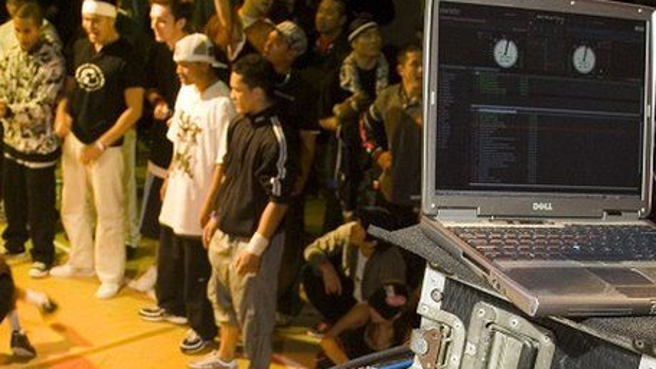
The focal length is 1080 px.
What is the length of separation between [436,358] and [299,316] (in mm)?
4111

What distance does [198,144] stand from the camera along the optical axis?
16.6ft

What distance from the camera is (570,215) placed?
6.17ft

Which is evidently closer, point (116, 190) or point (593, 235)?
point (593, 235)

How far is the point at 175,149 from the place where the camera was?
524 centimetres

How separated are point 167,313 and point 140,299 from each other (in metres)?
0.28

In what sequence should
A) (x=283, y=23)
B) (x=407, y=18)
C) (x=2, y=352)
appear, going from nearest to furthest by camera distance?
(x=2, y=352) → (x=283, y=23) → (x=407, y=18)

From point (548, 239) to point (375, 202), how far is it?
3.67m

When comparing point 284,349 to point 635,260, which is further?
point 284,349

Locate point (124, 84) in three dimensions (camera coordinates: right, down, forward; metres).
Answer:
(-1.04, -0.52, 5.68)

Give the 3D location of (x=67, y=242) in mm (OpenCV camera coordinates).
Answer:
(-1517, 340, 6464)

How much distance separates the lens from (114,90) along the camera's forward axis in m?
5.64

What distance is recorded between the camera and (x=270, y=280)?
477 cm

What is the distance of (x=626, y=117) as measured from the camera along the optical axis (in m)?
1.92

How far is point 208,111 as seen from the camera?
505 centimetres

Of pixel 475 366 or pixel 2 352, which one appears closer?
pixel 475 366

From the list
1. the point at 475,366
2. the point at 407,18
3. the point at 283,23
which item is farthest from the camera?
the point at 407,18

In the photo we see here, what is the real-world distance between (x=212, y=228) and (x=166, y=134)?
3.65ft

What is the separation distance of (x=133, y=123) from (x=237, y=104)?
45.0 inches

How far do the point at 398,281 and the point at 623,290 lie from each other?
10.3 ft

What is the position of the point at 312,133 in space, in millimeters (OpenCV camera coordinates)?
(-79, -264, 5579)

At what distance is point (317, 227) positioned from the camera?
23.6ft

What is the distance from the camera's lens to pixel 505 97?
1844 millimetres
